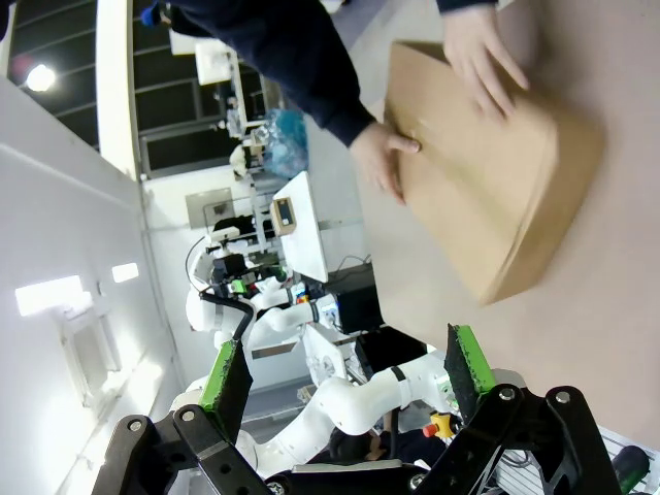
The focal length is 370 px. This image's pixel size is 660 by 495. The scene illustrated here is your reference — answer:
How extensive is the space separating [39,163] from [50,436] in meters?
1.852

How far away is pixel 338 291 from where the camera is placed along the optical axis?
6.270 feet

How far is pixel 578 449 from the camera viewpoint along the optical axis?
0.068m

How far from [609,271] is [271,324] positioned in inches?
68.65

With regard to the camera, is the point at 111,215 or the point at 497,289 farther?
the point at 111,215

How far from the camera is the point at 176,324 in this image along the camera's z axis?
494.7cm

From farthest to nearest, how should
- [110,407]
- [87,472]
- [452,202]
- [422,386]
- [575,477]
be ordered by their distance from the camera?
[110,407] > [87,472] > [422,386] > [452,202] > [575,477]

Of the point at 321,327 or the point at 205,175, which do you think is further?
the point at 205,175

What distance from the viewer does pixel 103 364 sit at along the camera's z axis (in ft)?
8.255

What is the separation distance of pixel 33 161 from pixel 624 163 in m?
2.992

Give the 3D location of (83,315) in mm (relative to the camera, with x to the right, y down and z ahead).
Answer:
(-1883, 451, 2410)

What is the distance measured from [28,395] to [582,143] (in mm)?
2354

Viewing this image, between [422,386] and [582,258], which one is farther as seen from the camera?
[422,386]

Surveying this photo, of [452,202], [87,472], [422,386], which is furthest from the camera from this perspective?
[87,472]

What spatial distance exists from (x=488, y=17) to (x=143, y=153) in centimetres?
555.3

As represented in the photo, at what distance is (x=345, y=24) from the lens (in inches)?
100.76

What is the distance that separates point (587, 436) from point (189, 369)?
18.264 ft

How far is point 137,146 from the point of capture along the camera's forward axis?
4782 millimetres

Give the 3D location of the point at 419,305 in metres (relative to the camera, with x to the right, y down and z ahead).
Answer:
(0.210, 0.119, 0.873)

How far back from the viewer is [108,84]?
14.382 feet

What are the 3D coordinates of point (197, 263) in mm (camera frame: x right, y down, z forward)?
(-297, 17, 806)

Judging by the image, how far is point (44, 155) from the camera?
7.133 feet

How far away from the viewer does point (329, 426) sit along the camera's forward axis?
897mm
